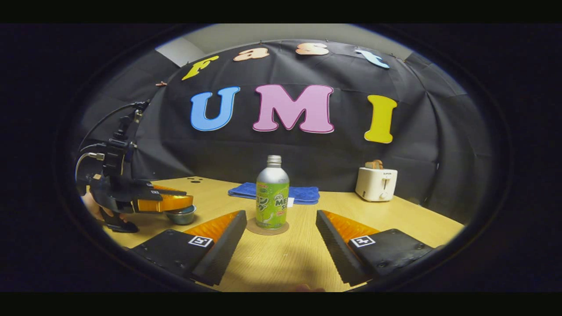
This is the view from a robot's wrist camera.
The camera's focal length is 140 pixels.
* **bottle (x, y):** (x=272, y=195)
